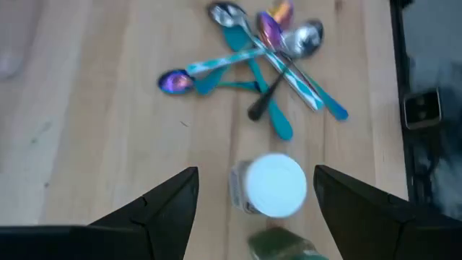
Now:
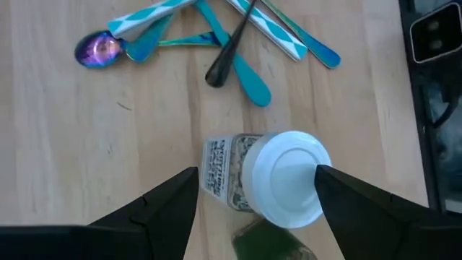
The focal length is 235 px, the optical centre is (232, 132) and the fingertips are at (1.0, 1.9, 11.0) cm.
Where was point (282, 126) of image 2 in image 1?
[298, 158]
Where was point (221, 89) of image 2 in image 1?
[257, 123]
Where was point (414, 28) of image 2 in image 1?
[407, 102]
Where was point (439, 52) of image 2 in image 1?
[424, 120]
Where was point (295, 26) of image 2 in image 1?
[317, 86]
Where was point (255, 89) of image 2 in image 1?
[282, 127]
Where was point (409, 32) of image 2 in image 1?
[403, 103]
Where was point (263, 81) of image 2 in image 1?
[288, 122]
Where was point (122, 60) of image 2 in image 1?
[189, 91]
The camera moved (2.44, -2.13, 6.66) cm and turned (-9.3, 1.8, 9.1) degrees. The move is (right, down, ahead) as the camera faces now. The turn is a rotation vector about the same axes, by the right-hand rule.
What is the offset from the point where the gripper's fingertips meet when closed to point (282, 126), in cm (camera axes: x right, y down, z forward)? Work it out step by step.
In image 1: (298, 158)
Lens distortion: small
Without the rotation = (298, 158) rotated by (9.3, -1.8, -9.1) degrees = (290, 110)
Disparity in y = 110 - 126 = -16 px
Pixels from centre = 110 - 132 = -22 px
Depth = (focal length * move down - pixels from centre * move ahead) / disparity = (235 * (-2.13) - (-22) * 6.66) / (-16) = (-500.55 - (-146.52)) / (-16) = -354.03 / (-16) = 22.1 cm
Right of the camera = (x - centre x) * depth / focal length = (282 - 232) * 22.1 / 235 = 4.7 cm
Down from the camera = (y - centre y) * depth / focal length = (126 - 132) * 22.1 / 235 = -0.6 cm
From the fingertips = (right, down, depth) - fingertips = (4.7, -0.6, 22.1) - (1.0, 1.9, 11.0) = (3.7, -2.5, 11.1) cm
Is that point where the fingertips would close? no
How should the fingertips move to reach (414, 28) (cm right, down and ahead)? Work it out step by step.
In image 1: (407, 102)
Lens distortion: small
Without the rotation = (407, 102) rotated by (9.3, -1.8, -9.1) degrees = (393, 36)
Disparity in x = 393 - 414 = -21 px
Pixels from centre = 393 - 232 = 161 px
Depth = (focal length * move right - pixels from centre * move ahead) / disparity = (235 * 2.44 - 161 * 6.66) / (-21) = (573.4 - 1072.26) / (-21) = -498.86 / (-21) = 23.8 cm
Right of the camera ≈ 18.8 cm
Down from the camera ≈ -10.6 cm
From the fingertips = (right, down, depth) - fingertips = (18.8, -10.6, 23.8) - (1.0, 1.9, 11.0) = (17.8, -12.5, 12.8) cm
Is that point where the fingertips would close? no
